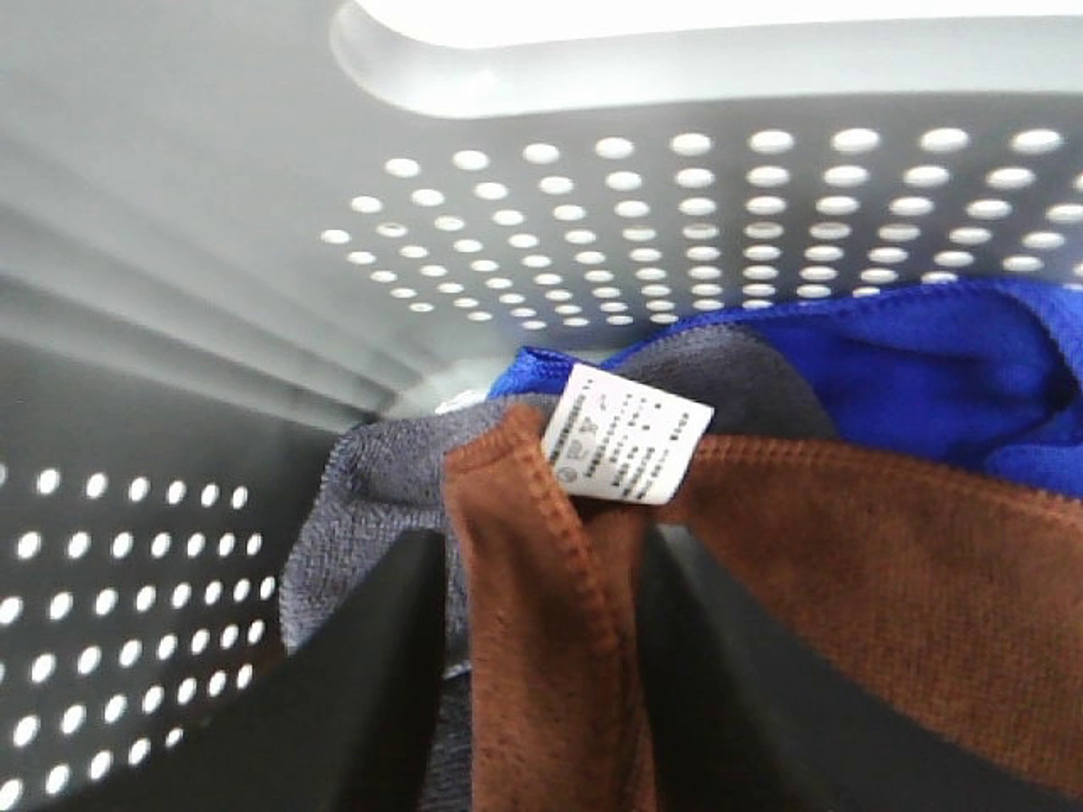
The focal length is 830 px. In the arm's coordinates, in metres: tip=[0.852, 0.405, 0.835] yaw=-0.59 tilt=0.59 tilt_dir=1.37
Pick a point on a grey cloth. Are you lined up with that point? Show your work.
Grey cloth: pixel (366, 508)
Going straight down, the gripper lands at: (538, 588)
Error right in the picture ≈ -0.049 m
Error up in the picture ≈ 0.012 m
Picture right, in the arm's axes = (cos(yaw), sin(yaw)) = (cos(-0.59), sin(-0.59)) = (0.831, -0.556)
Picture up, in the arm's axes = (-sin(yaw), cos(yaw)) = (0.556, 0.831)
Move = error right * picture right + error up * picture up = -0.049 * (0.831, -0.556) + 0.012 * (0.556, 0.831) = (-0.034, 0.037) m
Target = tip + move = (0.852, 0.405) + (-0.034, 0.037) = (0.818, 0.442) m
Distance to move = sqrt((-0.034)^2 + 0.037^2) = 0.050 m
Lined up (within 0.02 m)? 0.050 >= 0.02, so no
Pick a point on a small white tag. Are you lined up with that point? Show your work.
Small white tag: pixel (626, 435)
Going straight down, the gripper lands at: (538, 588)
Error right in the picture ≈ 0.010 m
Error up in the picture ≈ 0.025 m
Picture right, in the arm's axes = (cos(yaw), sin(yaw)) = (cos(-0.59), sin(-0.59)) = (0.831, -0.556)
Picture up, in the arm's axes = (-sin(yaw), cos(yaw)) = (0.556, 0.831)
Move = error right * picture right + error up * picture up = 0.010 * (0.831, -0.556) + 0.025 * (0.556, 0.831) = (0.022, 0.015) m
Target = tip + move = (0.852, 0.405) + (0.022, 0.015) = (0.874, 0.420) m
Distance to move = sqrt(0.022^2 + 0.015^2) = 0.027 m
Lined up (within 0.02 m)? 0.027 >= 0.02, so no
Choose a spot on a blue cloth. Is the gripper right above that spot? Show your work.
Blue cloth: pixel (914, 362)
Going straight down, the gripper lands at: (538, 588)
Error right in the picture ≈ 0.064 m
Error up in the picture ≈ 0.043 m
Picture right, in the arm's axes = (cos(yaw), sin(yaw)) = (cos(-0.59), sin(-0.59)) = (0.831, -0.556)
Picture up, in the arm's axes = (-sin(yaw), cos(yaw)) = (0.556, 0.831)
Move = error right * picture right + error up * picture up = 0.064 * (0.831, -0.556) + 0.043 * (0.556, 0.831) = (0.077, 0.000) m
Target = tip + move = (0.852, 0.405) + (0.077, 0.000) = (0.929, 0.405) m
Distance to move = sqrt(0.077^2 + 0.000^2) = 0.077 m
Lined up (within 0.02 m)? 0.077 >= 0.02, so no
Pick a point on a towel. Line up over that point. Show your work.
Towel: pixel (814, 591)
Going straight down, the gripper lands at: (538, 588)
Error right in the picture ≈ 0.040 m
Error up in the picture ≈ -0.001 m
Picture right, in the arm's axes = (cos(yaw), sin(yaw)) = (cos(-0.59), sin(-0.59)) = (0.831, -0.556)
Picture up, in the arm's axes = (-sin(yaw), cos(yaw)) = (0.556, 0.831)
Move = error right * picture right + error up * picture up = 0.040 * (0.831, -0.556) + (-0.001) * (0.556, 0.831) = (0.033, -0.023) m
Target = tip + move = (0.852, 0.405) + (0.033, -0.023) = (0.885, 0.382) m
Distance to move = sqrt(0.033^2 + (-0.023)^2) = 0.040 m
Already lined up (within 0.02 m)? 0.040 >= 0.02, so no
